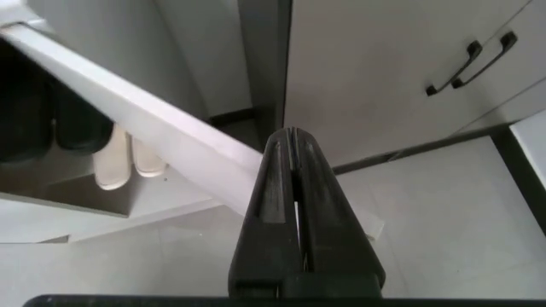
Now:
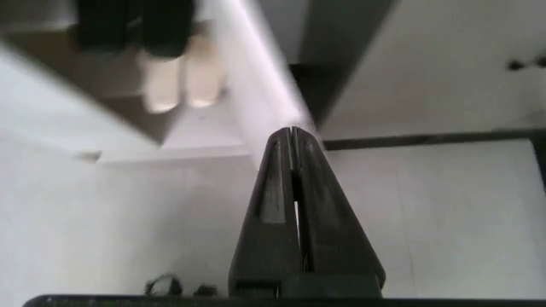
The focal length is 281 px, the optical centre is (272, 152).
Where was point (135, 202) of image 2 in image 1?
[113, 274]
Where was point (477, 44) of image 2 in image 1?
[383, 84]
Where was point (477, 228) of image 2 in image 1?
[460, 232]
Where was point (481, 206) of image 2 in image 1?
[460, 210]
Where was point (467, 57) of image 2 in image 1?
[382, 94]
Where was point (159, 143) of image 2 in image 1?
[126, 214]
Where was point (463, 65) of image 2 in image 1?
[382, 100]
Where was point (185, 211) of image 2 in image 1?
[166, 273]
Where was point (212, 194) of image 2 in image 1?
[191, 250]
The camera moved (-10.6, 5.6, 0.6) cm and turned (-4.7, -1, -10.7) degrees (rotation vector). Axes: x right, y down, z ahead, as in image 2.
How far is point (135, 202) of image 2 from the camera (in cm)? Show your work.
In image 1: (113, 274)
Lens distortion: small
Corrected for the turn = (113, 274) rotated by (4.7, 1, 10.7) degrees = (107, 217)
Parallax in x = 107 − 135 = -28 px
Pixels from centre = 107 − 272 = -165 px
Depth = (focal length × move right − pixels from centre × move ahead) / parallax = (281 × (-10.6) − (-165) × 0.6) / (-28) = (-2978.6 − (-99)) / (-28) = -2879.6 / (-28) = 102.8 cm
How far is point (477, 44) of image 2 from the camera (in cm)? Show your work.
In image 1: (383, 84)
Lens distortion: small
Corrected for the turn = (383, 84) rotated by (4.7, 1, 10.7) degrees = (404, 82)
Parallax in x = 404 − 477 = -73 px
Pixels from centre = 404 − 272 = 132 px
Depth = (focal length × move right − pixels from centre × move ahead) / parallax = (281 × (-10.6) − 132 × 0.6) / (-73) = (-2978.6 − 79.2) / (-73) = -3057.8 / (-73) = 41.9 cm
